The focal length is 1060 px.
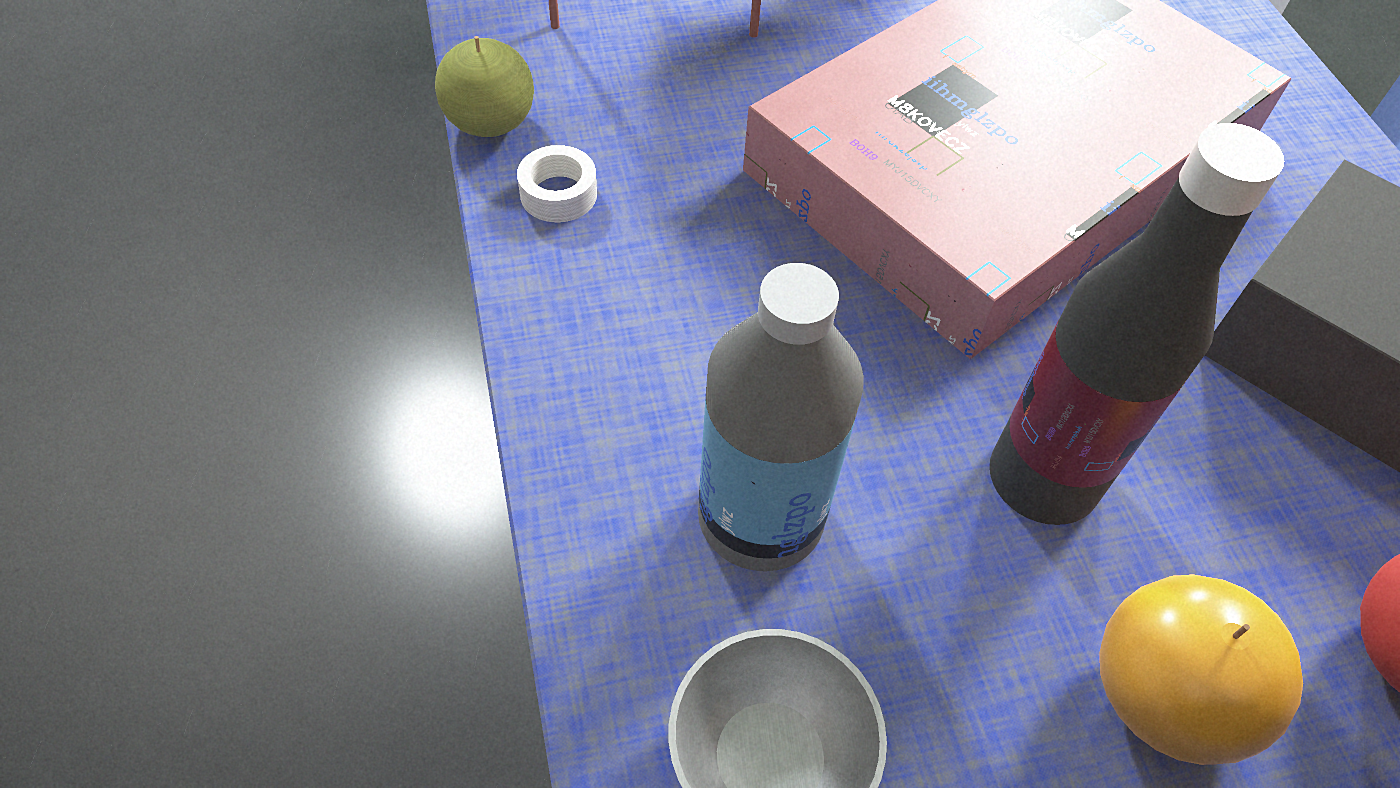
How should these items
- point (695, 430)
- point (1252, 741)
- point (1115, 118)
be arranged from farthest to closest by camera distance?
point (1115, 118), point (695, 430), point (1252, 741)

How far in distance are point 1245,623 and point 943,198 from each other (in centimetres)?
28.0

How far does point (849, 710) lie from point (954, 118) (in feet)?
1.200

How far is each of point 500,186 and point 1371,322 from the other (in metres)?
0.502

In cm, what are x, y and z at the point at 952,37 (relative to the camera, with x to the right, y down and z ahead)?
(16.5, -23.2, 69.1)

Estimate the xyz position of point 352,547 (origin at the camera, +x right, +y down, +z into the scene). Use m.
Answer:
(-0.445, 0.197, 1.358)

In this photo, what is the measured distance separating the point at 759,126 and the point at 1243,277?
0.313 m

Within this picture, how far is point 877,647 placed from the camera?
0.512 meters

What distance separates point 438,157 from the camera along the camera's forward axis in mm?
1761

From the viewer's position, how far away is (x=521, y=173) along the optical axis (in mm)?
657

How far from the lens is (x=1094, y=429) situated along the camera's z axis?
479 millimetres

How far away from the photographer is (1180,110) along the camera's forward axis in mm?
658

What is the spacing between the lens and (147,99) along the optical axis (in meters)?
1.817

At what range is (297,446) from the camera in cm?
144.0

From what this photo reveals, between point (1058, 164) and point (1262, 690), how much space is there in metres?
0.322

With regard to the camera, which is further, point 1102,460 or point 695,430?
point 695,430

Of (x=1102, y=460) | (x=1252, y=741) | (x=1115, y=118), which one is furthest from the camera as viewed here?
(x=1115, y=118)

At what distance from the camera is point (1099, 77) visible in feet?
2.209

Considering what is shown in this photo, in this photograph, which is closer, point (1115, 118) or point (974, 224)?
point (974, 224)

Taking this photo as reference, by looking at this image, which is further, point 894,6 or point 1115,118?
point 894,6

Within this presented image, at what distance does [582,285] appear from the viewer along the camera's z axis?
24.92 inches

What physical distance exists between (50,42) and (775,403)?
1.992m

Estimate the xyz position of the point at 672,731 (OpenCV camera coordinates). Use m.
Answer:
(-0.012, 0.142, 0.447)
